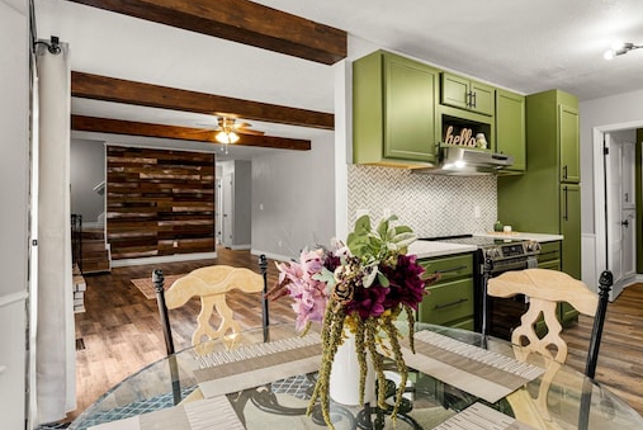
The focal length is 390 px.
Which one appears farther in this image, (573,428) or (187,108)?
(187,108)

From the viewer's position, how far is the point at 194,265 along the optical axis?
309 inches

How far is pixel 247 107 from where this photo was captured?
4.93 metres

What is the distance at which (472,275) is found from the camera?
10.0 ft

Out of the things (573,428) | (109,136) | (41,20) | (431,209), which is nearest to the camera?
(573,428)

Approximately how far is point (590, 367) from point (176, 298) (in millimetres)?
1562

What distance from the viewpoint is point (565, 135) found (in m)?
3.85

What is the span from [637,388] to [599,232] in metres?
2.58

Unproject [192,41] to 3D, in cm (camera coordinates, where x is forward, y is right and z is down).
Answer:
(308, -100, -136)

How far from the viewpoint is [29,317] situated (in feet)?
6.81

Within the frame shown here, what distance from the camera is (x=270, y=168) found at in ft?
30.1

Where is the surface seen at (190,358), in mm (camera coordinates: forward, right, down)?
(1420, -448, 493)

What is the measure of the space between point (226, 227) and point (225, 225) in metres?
0.14

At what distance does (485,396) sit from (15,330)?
6.41ft

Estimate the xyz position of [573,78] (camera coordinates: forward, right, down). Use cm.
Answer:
(376, 255, -139)

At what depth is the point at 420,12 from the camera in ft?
8.17

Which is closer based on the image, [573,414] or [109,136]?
[573,414]

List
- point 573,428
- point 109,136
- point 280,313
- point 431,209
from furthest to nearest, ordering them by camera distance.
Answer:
point 109,136 → point 280,313 → point 431,209 → point 573,428

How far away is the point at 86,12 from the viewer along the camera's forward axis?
2585 mm

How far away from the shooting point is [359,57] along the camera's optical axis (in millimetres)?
3036

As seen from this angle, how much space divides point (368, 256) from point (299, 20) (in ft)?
7.18

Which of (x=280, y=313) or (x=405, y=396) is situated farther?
(x=280, y=313)

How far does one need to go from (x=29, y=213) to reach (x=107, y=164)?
6126 mm
